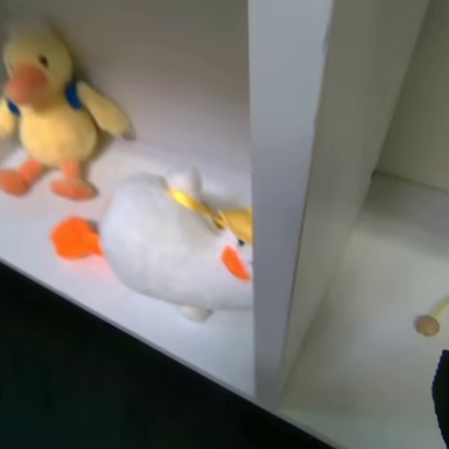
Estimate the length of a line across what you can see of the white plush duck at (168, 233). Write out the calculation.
Physical size ≈ 7.9 cm
Opposite edges: (140, 292), (197, 176)
Size in the image = sqrt((197 - 140)^2 + (292 - 176)^2) = 129 px
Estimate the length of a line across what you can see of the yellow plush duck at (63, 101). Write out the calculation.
Physical size ≈ 11.7 cm
Opposite edges: (57, 194), (67, 45)
Size in the image = sqrt((67 - 57)^2 + (194 - 45)^2) = 149 px
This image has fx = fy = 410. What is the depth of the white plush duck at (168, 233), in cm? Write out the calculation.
Distance = focal length * physical size / size in the image = 410 * 7.9 / 129 = 25.1 cm
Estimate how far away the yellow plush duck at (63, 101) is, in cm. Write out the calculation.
Distance = focal length * physical size / size in the image = 410 * 11.7 / 149 = 32.2 cm
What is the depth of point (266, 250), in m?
0.111
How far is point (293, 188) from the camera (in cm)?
9.0
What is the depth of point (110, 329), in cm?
34.6
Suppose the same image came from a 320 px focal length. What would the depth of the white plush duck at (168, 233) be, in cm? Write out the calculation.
Distance = focal length * physical size / size in the image = 320 * 7.9 / 129 = 19.6 cm
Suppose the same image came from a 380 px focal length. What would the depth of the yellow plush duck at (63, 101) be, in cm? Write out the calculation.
Distance = focal length * physical size / size in the image = 380 * 11.7 / 149 = 29.8 cm
